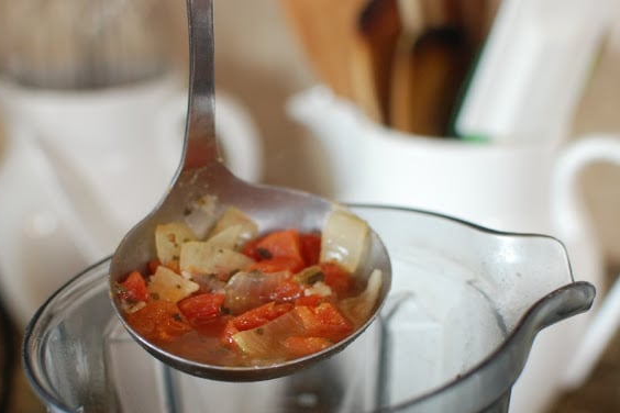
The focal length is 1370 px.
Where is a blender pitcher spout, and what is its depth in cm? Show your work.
Pixel: (560, 305)
Endpoints: (521, 327), (594, 287)
Span in the image = √((594 - 521)² + (327 - 287)²) = 83 px
Physical span ≈ 2.6 cm
Distance = focal length · physical span / span in the image = 1370 · 2.6 / 83 = 42.9 cm
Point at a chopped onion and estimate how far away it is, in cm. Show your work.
Pixel: (211, 259)
Endpoints: (180, 255), (252, 263)
Span in the image = √((252 - 180)² + (263 - 255)²) = 72 px
Physical span ≈ 2.5 cm
Distance = focal length · physical span / span in the image = 1370 · 2.5 / 72 = 47.6 cm
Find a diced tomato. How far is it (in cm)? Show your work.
Pixel: (158, 321)
Endpoints: (126, 319), (189, 324)
Span in the image = √((189 - 126)² + (324 - 319)²) = 63 px
Physical span ≈ 2.1 cm
Distance = focal length · physical span / span in the image = 1370 · 2.1 / 63 = 45.7 cm
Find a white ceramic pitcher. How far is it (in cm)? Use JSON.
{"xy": [87, 175], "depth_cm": 75.3}
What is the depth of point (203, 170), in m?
0.484
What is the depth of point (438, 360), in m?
0.492
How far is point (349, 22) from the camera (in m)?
0.687
